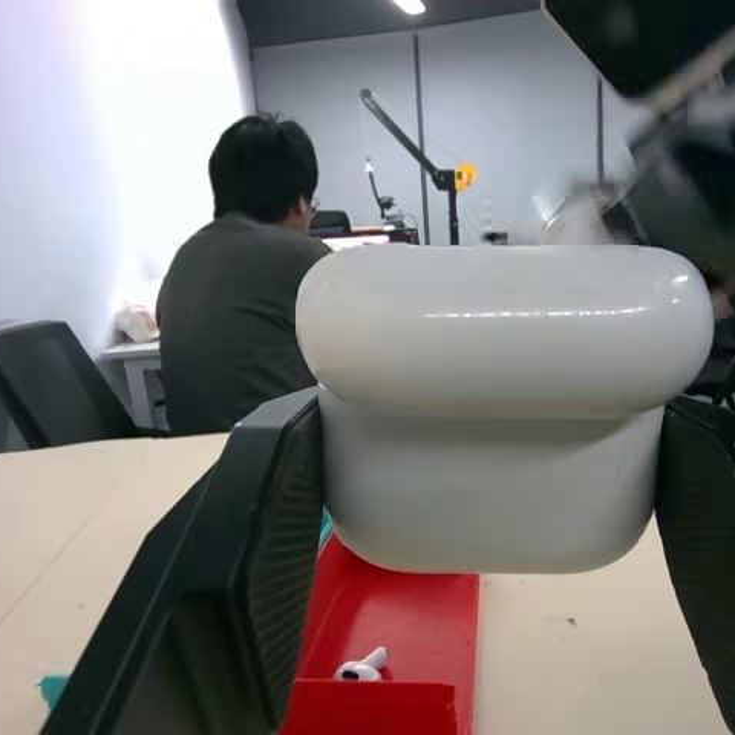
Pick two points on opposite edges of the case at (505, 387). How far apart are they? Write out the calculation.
True size ≈ 4.7 cm
Endpoints: (505, 248), (505, 573)
Size in pixels = 573 - 248 = 325 px
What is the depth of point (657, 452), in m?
0.088
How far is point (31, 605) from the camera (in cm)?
38.1
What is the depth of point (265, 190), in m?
0.954
